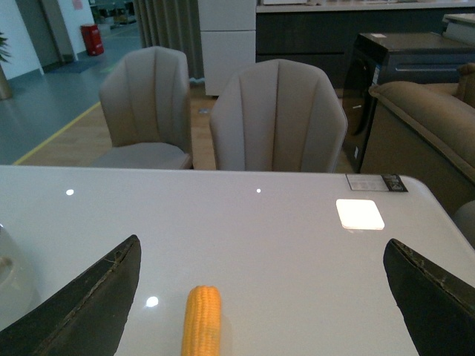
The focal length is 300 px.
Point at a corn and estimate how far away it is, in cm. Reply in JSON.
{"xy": [202, 321], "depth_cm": 38.5}
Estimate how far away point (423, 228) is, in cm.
63.3
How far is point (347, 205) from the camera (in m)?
0.700
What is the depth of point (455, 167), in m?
1.116
